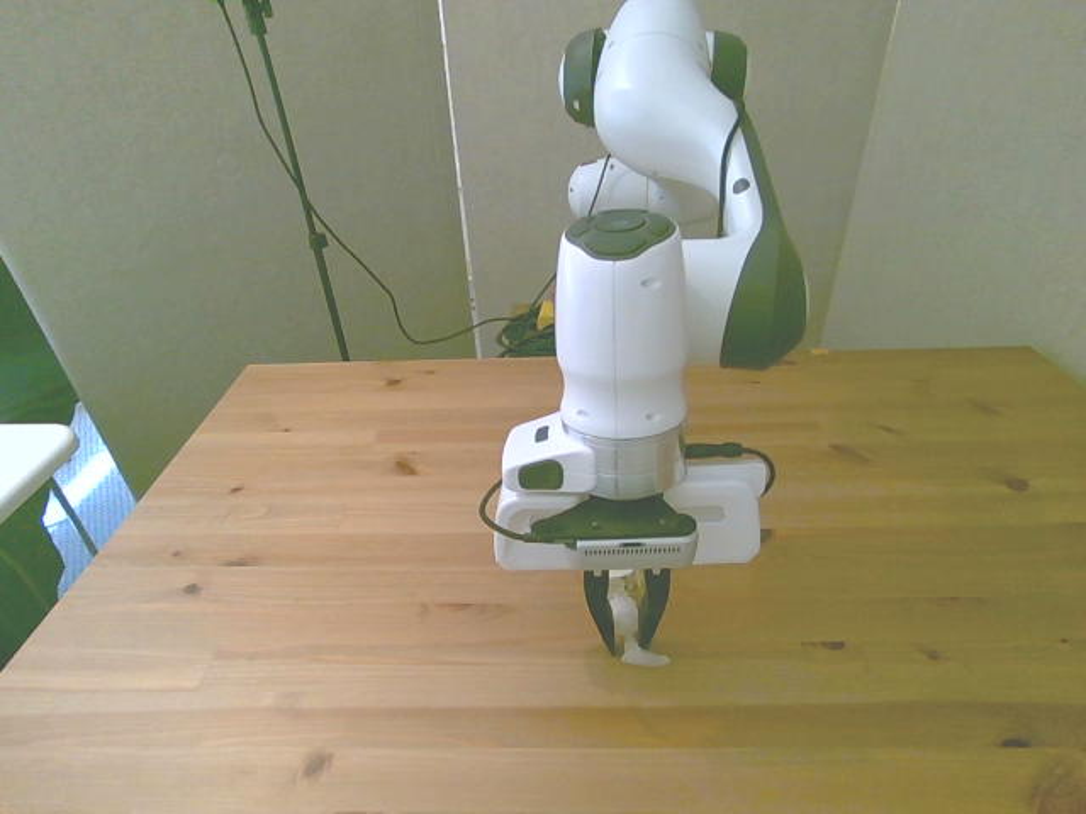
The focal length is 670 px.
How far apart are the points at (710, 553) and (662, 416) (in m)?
0.129
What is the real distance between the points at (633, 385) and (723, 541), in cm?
15.4
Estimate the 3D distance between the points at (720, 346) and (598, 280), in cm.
13.2
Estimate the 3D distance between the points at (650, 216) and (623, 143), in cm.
22.6
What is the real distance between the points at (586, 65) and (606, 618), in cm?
56.6
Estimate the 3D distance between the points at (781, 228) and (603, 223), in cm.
15.8
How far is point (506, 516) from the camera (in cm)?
48.1
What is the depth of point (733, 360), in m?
0.487
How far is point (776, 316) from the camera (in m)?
0.455
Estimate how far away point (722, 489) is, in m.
0.469
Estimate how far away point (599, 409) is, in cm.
42.7
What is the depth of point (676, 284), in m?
0.401
